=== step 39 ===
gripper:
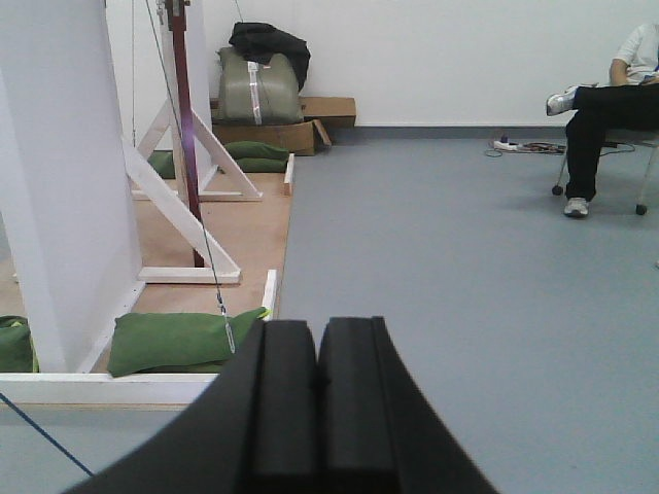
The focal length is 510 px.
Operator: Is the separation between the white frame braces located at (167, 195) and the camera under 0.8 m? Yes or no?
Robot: No
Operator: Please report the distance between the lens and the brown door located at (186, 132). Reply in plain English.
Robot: Maybe 1.84 m.
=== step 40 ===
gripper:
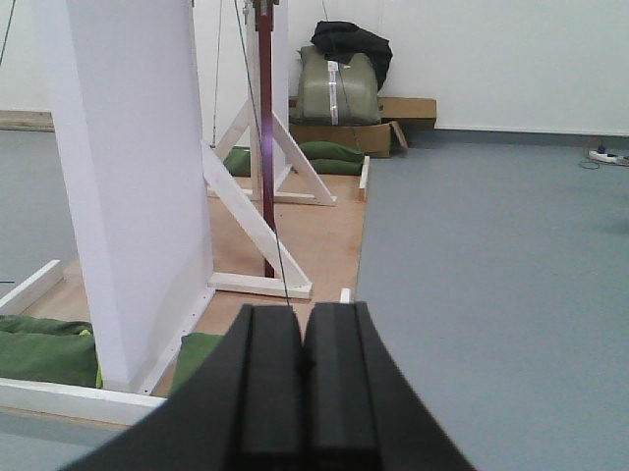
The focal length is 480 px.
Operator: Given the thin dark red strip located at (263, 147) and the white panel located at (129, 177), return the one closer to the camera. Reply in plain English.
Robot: The nearer one is the white panel.
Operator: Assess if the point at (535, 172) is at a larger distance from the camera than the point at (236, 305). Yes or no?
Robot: Yes
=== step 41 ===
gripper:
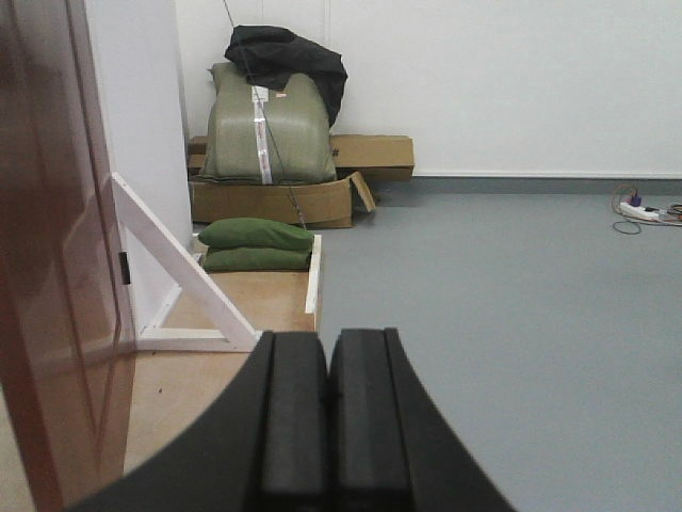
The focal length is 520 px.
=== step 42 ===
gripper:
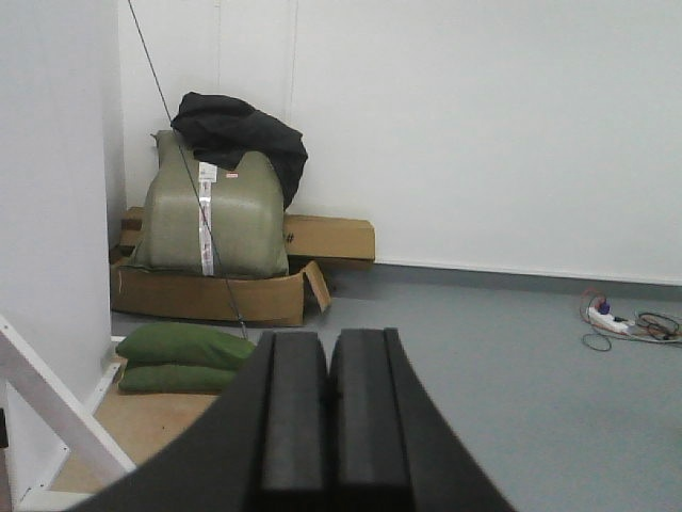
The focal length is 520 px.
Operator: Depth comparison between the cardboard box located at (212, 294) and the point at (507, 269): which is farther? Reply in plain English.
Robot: The point at (507, 269), by depth.
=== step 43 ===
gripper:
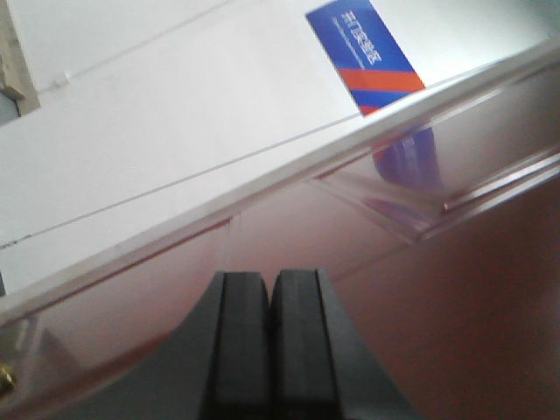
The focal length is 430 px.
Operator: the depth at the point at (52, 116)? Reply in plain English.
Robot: About 2.02 m.
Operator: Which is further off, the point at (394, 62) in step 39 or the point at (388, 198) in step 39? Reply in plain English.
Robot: The point at (394, 62) in step 39 is farther.
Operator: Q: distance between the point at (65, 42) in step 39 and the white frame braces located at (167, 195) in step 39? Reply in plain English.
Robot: It comes to 0.62 m.
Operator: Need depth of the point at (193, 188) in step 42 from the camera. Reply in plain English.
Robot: I'd say 2.18 m.
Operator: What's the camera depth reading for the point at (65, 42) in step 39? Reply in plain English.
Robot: The camera is 1.39 m from the point at (65, 42) in step 39.
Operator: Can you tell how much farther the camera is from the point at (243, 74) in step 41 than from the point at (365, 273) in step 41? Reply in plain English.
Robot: The point at (243, 74) in step 41 is farther by 0.46 m.
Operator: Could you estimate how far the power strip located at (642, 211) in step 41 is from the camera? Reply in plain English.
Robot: Maybe 2.81 m.
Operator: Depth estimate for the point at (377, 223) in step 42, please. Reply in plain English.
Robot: Its depth is about 2.77 m.
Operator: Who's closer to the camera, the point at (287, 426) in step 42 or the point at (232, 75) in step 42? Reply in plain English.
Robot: Should be the point at (287, 426) in step 42.
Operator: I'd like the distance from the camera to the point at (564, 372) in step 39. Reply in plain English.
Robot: Close to 1.52 m.
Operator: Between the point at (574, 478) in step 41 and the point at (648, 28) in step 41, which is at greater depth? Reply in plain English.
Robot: That's the point at (648, 28) in step 41.
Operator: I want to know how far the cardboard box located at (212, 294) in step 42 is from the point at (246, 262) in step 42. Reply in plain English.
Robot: roughly 0.21 m
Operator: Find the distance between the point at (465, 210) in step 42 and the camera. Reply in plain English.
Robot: 2.74 m or so.
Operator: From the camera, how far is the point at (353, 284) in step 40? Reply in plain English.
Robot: About 1.87 m from the camera.
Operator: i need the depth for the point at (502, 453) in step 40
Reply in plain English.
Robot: I'd say 1.17 m.
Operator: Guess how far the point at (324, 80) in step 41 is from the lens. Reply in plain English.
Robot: The point at (324, 80) in step 41 sits about 2.68 m away.
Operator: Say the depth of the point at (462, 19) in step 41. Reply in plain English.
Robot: About 2.76 m.
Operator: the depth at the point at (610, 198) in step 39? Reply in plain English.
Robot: The camera is 2.95 m from the point at (610, 198) in step 39.
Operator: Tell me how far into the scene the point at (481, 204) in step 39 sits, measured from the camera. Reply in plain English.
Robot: 2.85 m.
